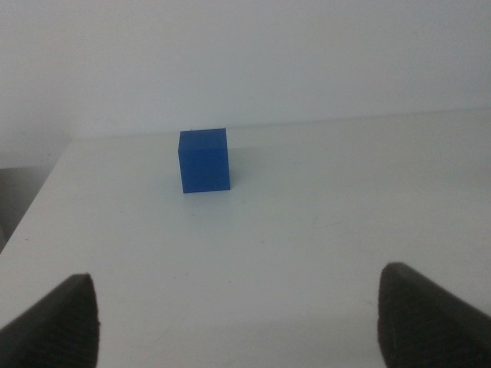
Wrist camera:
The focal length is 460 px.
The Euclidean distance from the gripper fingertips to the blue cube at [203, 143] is 36.7 centimetres.
